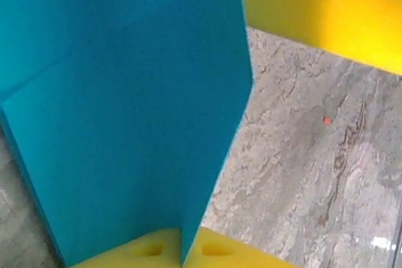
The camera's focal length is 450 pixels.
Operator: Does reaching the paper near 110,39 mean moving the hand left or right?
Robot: left
